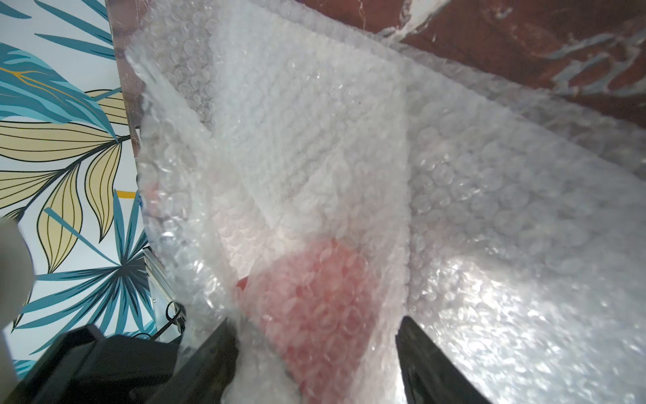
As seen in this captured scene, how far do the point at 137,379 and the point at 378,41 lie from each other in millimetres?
191

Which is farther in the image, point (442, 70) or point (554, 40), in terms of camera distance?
point (442, 70)

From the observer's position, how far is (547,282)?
0.099 m

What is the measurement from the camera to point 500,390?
0.392 ft

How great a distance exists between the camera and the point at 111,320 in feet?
1.944

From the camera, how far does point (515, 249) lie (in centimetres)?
10.3

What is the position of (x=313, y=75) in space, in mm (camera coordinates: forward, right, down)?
(140, -2, -71)

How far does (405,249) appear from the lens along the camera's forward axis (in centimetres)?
13.1

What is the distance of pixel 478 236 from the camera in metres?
0.111

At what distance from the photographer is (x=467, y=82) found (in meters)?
0.103

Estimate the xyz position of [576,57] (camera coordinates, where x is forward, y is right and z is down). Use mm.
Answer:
(83, 96, -49)

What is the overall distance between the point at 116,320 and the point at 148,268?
0.505 feet

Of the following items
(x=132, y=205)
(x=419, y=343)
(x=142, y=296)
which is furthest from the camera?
(x=142, y=296)

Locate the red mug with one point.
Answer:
[316, 279]

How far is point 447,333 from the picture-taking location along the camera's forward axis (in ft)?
0.429

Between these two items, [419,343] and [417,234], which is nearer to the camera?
[419,343]

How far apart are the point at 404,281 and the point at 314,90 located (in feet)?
0.400

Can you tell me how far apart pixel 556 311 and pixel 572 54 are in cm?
9.7
